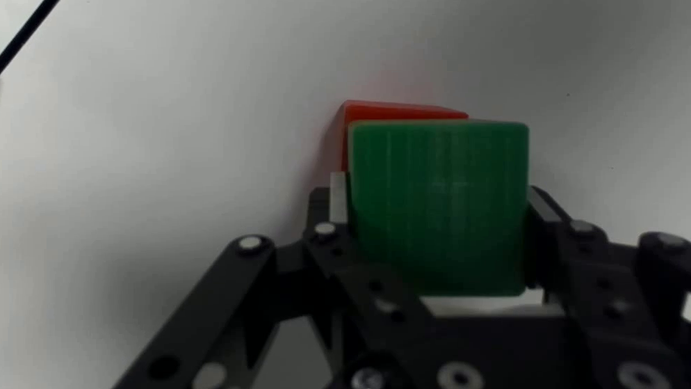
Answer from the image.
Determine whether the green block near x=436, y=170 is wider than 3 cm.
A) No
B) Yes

B

